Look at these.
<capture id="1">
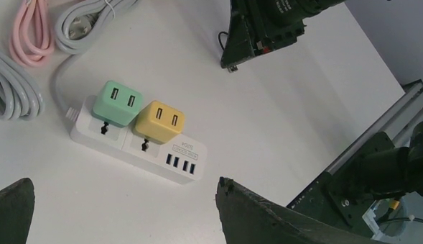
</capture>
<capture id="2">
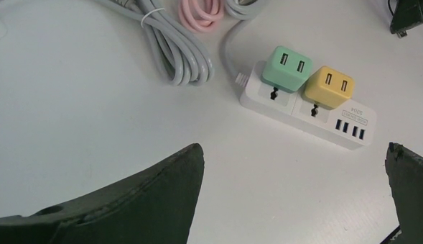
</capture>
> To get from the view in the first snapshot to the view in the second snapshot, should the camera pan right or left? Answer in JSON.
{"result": "left"}
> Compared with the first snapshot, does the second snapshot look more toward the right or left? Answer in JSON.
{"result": "left"}
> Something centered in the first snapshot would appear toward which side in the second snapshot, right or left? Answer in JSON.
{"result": "right"}
